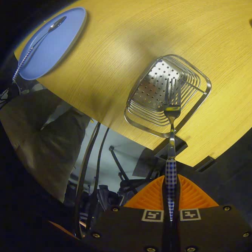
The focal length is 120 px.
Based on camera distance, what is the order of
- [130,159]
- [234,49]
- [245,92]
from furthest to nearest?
1. [130,159]
2. [245,92]
3. [234,49]

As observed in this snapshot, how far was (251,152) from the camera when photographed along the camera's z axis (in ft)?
1.12

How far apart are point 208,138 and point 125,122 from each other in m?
0.23

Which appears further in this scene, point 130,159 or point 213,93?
point 130,159

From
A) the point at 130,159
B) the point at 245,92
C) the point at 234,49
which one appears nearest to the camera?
the point at 234,49

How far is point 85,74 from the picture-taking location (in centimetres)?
22.0

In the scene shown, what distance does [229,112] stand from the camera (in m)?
0.23

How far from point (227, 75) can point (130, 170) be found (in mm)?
1401

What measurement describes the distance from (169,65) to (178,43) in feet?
0.18

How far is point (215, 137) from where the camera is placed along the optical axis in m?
0.28

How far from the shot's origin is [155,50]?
7.09 inches

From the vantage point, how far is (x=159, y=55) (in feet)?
0.61

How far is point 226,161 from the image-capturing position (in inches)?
16.36

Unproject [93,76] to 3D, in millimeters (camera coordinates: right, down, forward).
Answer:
(-72, -107, 222)

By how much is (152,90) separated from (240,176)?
67.5 cm

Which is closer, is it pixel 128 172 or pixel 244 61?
pixel 244 61

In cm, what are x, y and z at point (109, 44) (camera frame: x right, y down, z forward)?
(-4.9, -16.8, 18.2)

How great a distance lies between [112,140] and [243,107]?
3.441 feet

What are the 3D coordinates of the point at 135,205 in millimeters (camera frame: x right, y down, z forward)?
(1, 69, 78)

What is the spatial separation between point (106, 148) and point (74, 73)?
1.05 meters

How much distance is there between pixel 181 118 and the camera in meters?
0.26

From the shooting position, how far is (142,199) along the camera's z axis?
86 millimetres

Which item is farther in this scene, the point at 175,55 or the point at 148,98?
the point at 148,98
